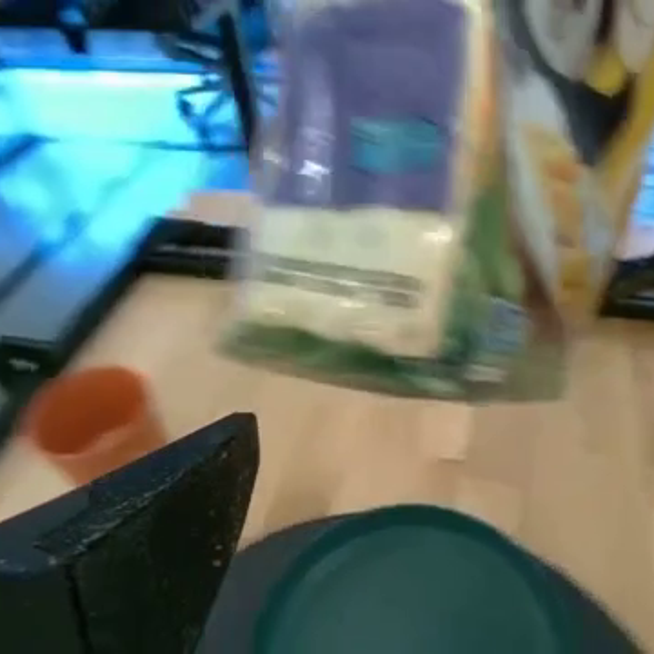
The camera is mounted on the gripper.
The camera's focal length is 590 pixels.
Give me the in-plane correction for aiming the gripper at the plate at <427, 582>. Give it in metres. 0.00m to the left and 0.23m down, roughly.
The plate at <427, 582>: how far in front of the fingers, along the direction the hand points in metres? Estimated 0.21m.
